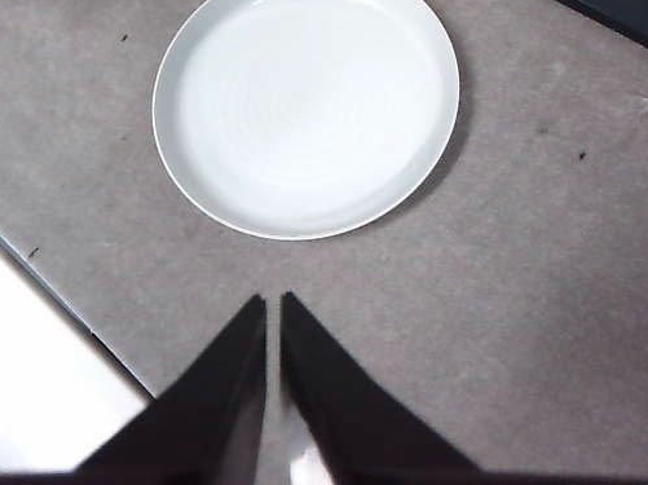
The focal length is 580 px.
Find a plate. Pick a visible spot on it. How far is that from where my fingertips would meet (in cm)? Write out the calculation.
Where the fingertips would meet: at (275, 312), depth ~ 12.3 cm
Plate: at (307, 87), depth ~ 36.6 cm
Ahead = object depth - fingertip depth = 36.6 - 12.3 = 24.3 cm
Right of the fingertips ~ 2.2 cm
Down from the fingertips ~ -8.4 cm
Total distance = sqrt(ahead**2 + right**2 + down**2) = sqrt(24.3**2 + 2.2**2 + (-8.4)**2) = 25.8 cm
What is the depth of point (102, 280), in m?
0.356
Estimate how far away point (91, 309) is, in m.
0.352
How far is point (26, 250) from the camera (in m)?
0.374
